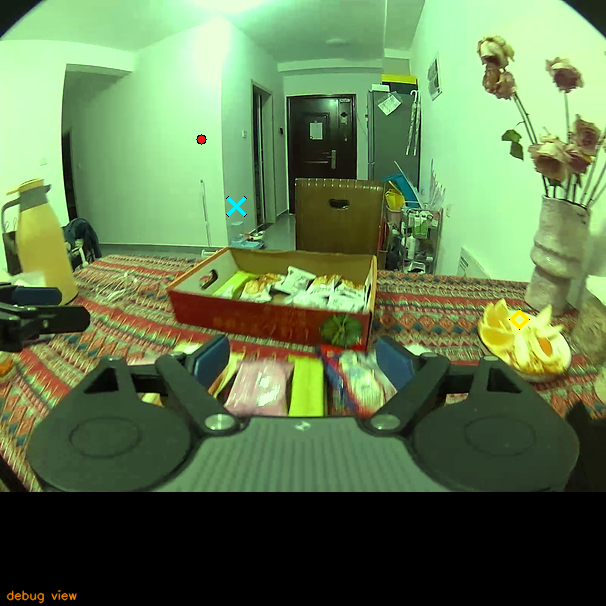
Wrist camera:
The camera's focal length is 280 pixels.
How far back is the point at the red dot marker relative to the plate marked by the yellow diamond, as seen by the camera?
about 85.0in
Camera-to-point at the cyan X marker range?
about 119.7in
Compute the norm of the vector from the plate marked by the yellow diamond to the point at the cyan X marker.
about 118.8in
